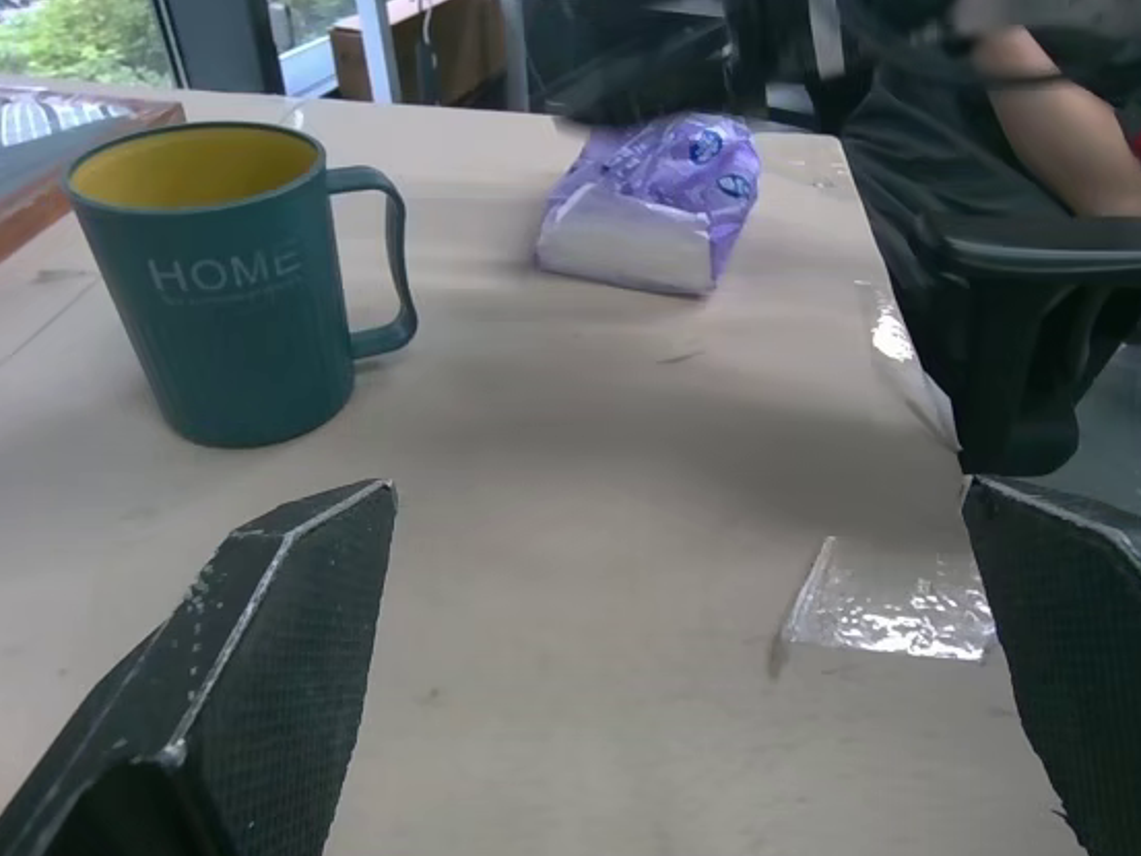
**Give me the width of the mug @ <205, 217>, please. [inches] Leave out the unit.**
4.0

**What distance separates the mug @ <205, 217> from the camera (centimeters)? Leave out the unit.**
23.6

